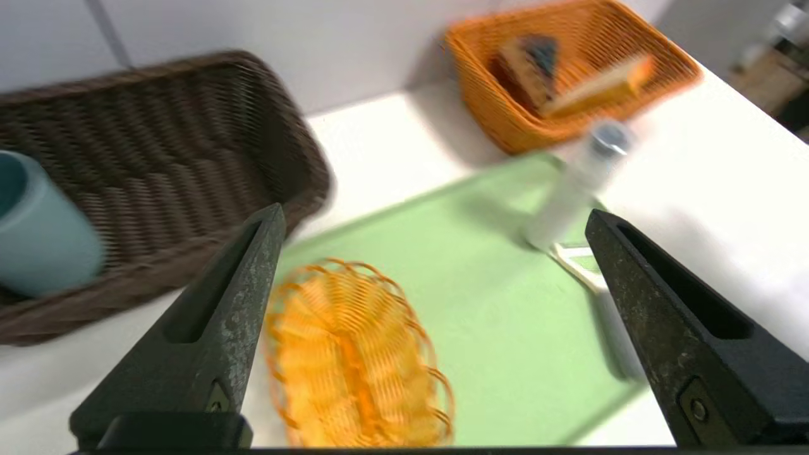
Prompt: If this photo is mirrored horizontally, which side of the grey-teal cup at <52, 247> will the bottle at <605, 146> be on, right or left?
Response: Left.

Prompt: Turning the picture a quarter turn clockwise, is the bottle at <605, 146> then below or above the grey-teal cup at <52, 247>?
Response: Below.

